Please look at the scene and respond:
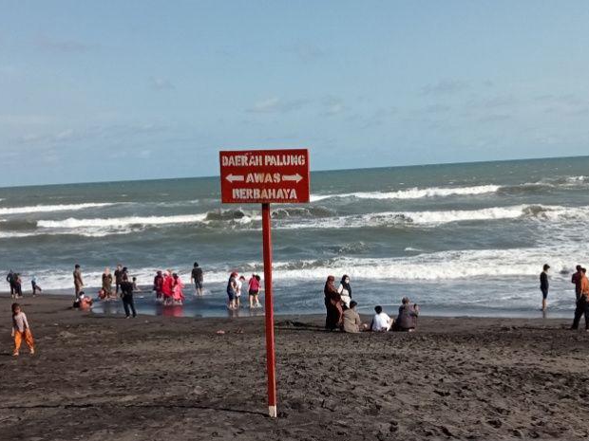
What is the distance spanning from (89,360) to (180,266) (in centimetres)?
1805

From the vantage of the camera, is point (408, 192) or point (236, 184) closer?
point (236, 184)

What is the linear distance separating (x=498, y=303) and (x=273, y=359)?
1375cm

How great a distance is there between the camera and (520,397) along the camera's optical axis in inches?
331

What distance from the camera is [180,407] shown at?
7796mm

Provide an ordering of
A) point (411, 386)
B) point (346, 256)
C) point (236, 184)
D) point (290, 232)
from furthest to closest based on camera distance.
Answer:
point (290, 232)
point (346, 256)
point (411, 386)
point (236, 184)

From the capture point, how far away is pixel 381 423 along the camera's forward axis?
7098 millimetres

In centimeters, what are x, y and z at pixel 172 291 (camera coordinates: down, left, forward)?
(232, 398, 2106)

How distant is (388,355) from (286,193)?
5.77m

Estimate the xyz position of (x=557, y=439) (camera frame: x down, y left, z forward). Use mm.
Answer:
(2381, -2849, 6875)

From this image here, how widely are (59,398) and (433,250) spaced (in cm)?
2336

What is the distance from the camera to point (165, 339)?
14220mm

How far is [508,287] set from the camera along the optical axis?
2119 cm

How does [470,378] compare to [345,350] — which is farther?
[345,350]

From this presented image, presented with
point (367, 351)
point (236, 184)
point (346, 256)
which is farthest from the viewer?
point (346, 256)

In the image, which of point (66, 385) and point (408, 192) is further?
point (408, 192)

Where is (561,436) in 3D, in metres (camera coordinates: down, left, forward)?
(2.39, -2.94, 6.98)

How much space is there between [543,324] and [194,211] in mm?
45719

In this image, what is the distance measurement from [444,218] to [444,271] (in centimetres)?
2016

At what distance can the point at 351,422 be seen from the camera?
7120 mm

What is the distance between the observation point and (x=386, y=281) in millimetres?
23733

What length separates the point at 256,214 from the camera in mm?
52686

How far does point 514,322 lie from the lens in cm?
1571
